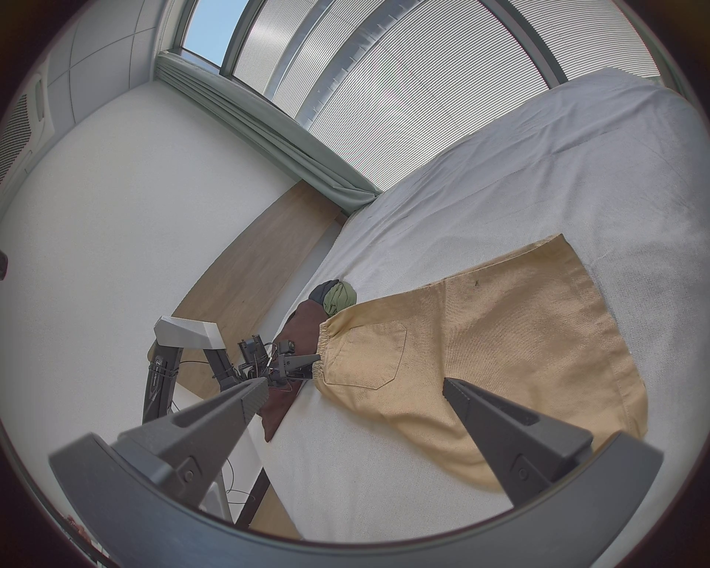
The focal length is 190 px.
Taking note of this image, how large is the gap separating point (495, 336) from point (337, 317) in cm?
29.9

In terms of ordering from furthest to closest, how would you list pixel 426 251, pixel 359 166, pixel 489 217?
1. pixel 359 166
2. pixel 426 251
3. pixel 489 217

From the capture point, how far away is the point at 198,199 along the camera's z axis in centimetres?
89.2

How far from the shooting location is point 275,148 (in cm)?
110.6

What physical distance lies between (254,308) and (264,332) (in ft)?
0.452

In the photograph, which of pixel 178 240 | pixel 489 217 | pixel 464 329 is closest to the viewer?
pixel 464 329

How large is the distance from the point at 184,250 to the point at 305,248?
70.8cm

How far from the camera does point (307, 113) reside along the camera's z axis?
38.14 inches

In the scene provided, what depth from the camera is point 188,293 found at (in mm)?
764

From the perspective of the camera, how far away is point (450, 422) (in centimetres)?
15.8

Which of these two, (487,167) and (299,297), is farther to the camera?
(299,297)

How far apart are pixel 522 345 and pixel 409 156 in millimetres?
1245

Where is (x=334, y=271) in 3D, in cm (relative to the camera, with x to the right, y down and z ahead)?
(-8.4, -5.8, 82.0)

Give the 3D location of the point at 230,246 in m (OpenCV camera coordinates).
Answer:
(-0.682, -0.213, 0.938)

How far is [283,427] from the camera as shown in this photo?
1.282 feet

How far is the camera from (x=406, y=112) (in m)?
0.836

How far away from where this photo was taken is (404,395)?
0.709 ft

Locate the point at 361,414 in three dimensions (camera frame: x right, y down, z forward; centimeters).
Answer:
(1.0, 18.3, 23.9)

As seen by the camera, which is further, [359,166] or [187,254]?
[359,166]

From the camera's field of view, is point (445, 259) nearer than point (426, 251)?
Yes

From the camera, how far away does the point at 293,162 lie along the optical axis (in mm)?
1163

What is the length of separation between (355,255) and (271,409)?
60.3cm

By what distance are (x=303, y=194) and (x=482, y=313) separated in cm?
137.6
